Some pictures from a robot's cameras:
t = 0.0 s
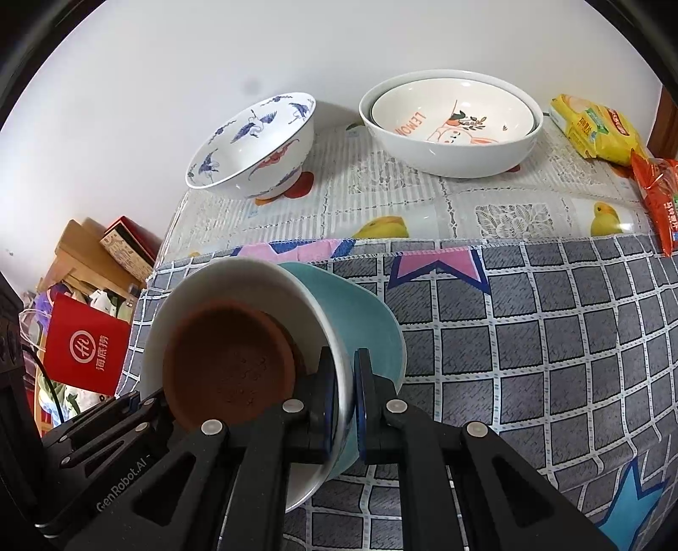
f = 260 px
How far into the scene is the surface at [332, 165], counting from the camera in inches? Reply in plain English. Estimated at 11.8 inches.
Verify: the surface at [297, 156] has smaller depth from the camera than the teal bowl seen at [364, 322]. No.
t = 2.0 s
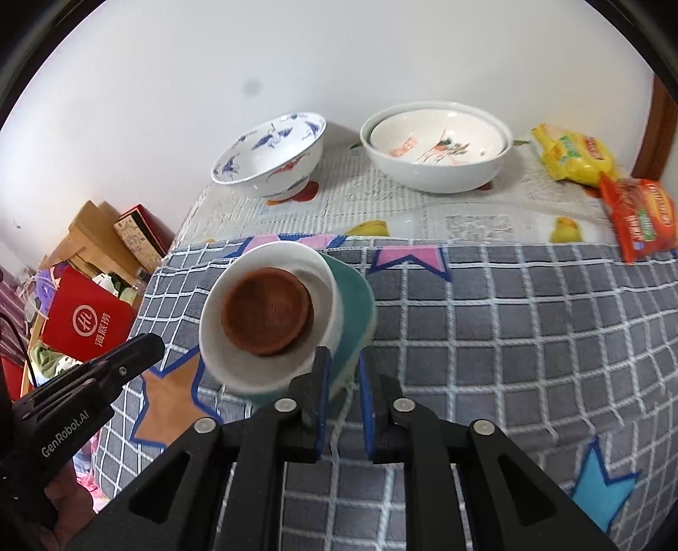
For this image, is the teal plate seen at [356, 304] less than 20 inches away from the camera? Yes.
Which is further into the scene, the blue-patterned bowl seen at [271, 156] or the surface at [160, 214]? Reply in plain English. That's the surface at [160, 214].
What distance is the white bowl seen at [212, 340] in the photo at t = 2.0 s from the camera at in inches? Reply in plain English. That's 7.5 inches.
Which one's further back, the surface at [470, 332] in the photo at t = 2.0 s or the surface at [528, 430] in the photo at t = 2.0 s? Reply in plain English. I think the surface at [470, 332] in the photo at t = 2.0 s.
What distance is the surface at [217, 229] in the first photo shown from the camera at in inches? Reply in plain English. Approximately 12.4 inches.
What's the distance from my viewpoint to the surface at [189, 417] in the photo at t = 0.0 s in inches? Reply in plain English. That's 4.0 inches.
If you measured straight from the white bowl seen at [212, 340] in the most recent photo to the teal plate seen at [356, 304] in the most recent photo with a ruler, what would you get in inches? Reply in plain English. It's about 4.8 inches.
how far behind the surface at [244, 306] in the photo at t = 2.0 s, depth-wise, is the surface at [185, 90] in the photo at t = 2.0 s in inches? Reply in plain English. by 4.0 inches
